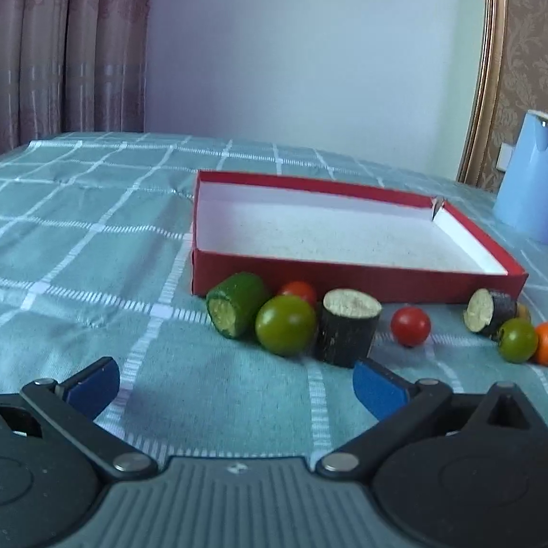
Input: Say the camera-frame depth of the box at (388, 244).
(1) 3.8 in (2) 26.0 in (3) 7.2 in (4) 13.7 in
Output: (4)
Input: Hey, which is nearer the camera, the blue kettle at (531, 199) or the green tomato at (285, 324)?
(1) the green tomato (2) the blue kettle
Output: (1)
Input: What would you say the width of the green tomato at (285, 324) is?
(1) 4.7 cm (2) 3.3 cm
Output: (2)
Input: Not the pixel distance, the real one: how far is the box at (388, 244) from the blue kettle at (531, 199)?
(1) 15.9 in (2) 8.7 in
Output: (1)
